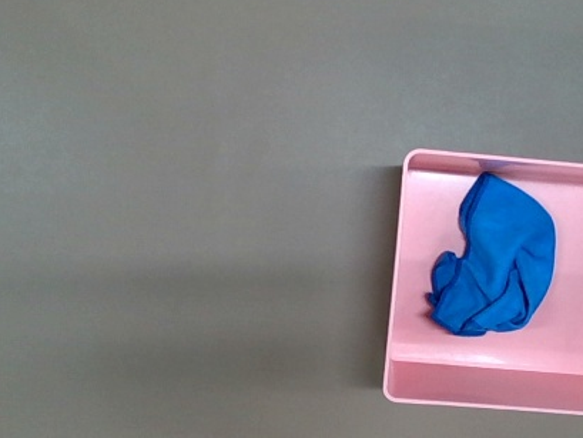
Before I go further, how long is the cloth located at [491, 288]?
approx. 16.2 cm
